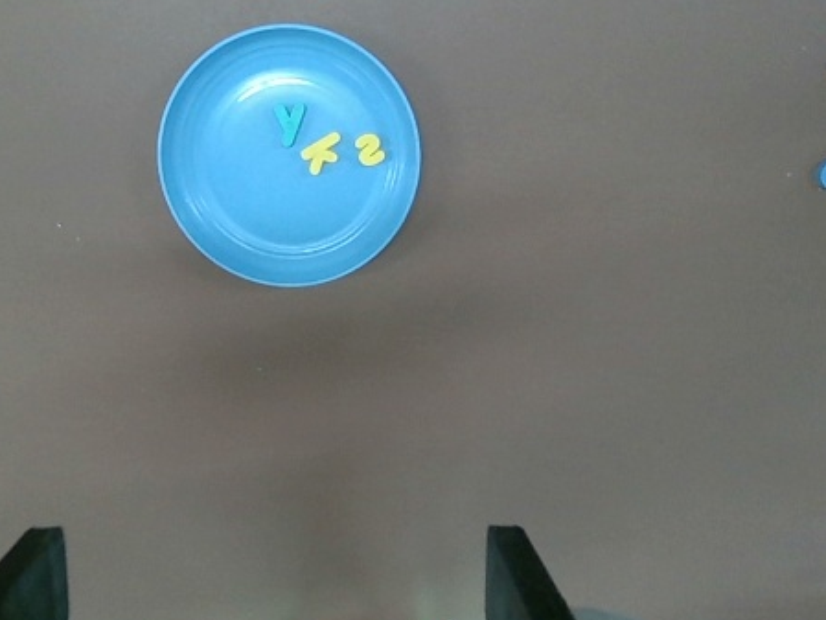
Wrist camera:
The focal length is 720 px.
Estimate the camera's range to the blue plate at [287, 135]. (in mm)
around 545 mm
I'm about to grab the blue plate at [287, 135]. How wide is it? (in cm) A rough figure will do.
around 20 cm
